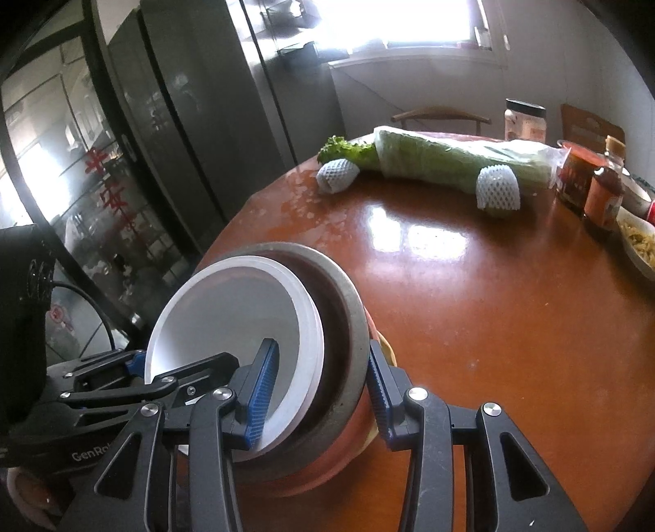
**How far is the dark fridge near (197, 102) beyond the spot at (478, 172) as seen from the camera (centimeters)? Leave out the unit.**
45.1

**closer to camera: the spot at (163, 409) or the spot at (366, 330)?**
spot at (163, 409)

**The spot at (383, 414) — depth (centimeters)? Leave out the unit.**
7.6

